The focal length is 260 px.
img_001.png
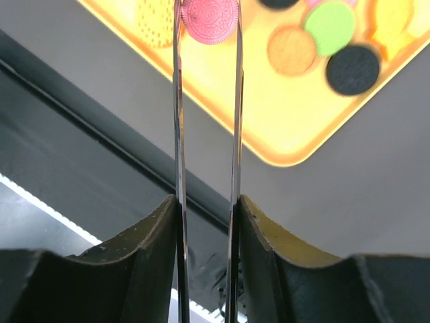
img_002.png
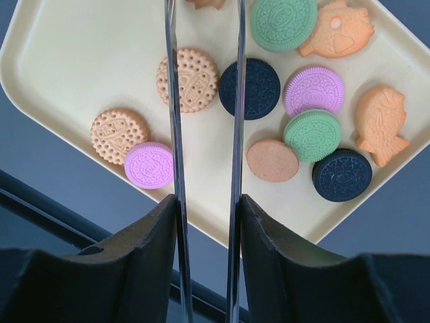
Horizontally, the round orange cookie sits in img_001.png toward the right.
